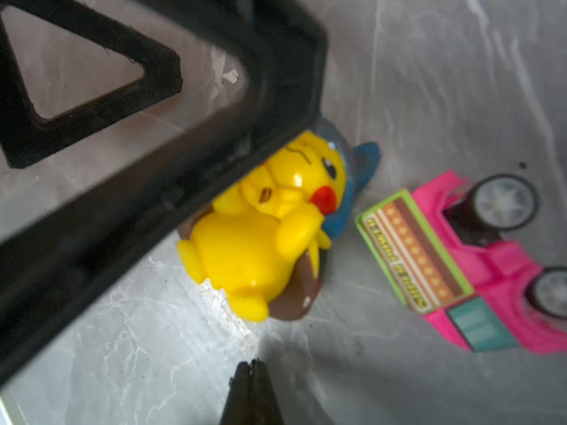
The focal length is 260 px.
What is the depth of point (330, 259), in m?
0.100
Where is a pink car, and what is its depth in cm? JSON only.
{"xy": [465, 275], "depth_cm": 6.5}
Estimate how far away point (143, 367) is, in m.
0.121
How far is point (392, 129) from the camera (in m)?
0.097
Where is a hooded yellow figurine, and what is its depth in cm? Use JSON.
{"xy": [245, 246], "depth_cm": 6.2}
